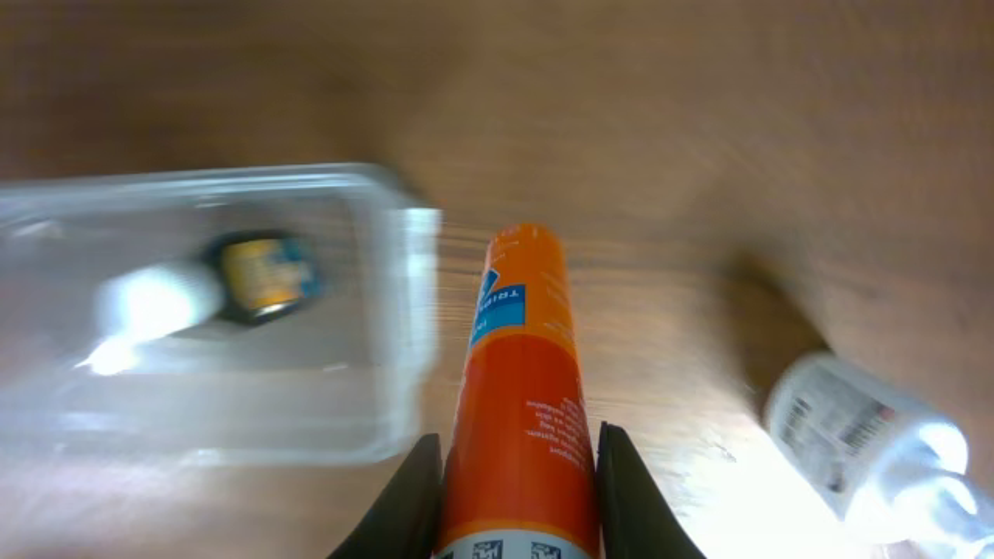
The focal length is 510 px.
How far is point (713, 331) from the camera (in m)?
0.304
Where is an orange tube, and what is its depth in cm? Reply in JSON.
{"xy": [519, 506], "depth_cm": 6.9}
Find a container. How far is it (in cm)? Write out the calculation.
Position in the image: (288, 390)
Endpoints: (219, 171), (219, 463)
Size in pixels = 463 - 171 = 292 px
Real size ≈ 20.6 cm
Depth = focal length × real size / size in pixels = 510 × 20.6 / 292 = 36.0 cm
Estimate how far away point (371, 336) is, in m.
0.331
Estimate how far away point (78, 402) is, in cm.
36.8
